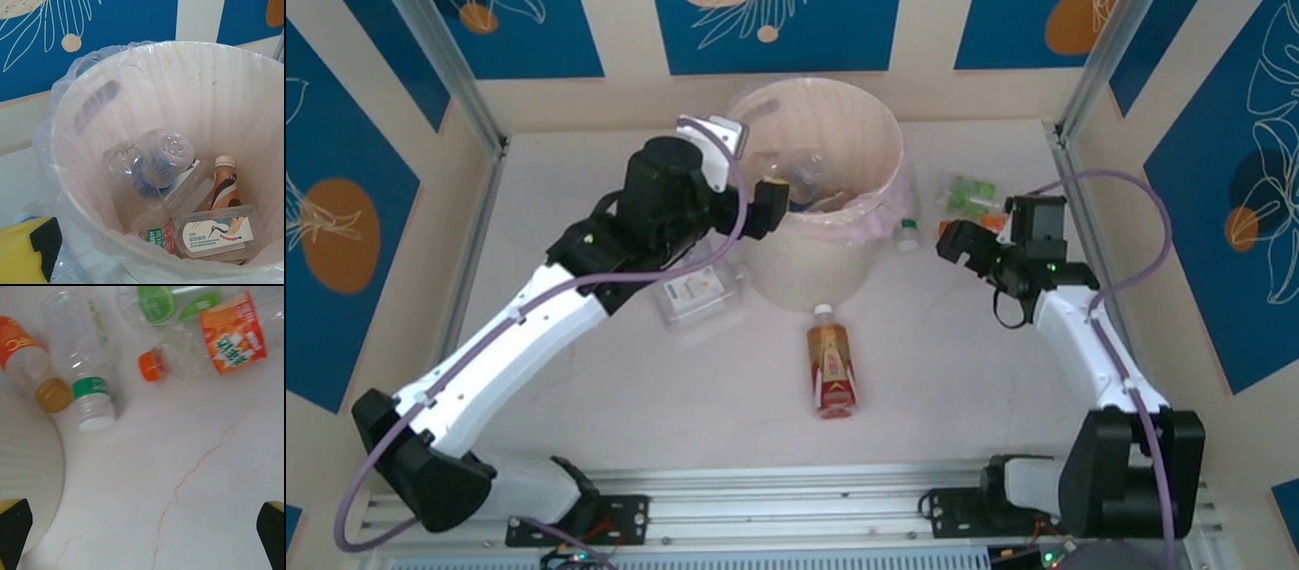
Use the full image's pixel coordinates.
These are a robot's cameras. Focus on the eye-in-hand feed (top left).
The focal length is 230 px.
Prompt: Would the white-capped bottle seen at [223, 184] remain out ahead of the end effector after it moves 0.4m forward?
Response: no

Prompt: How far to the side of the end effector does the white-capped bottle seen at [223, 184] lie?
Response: right by 7.8cm

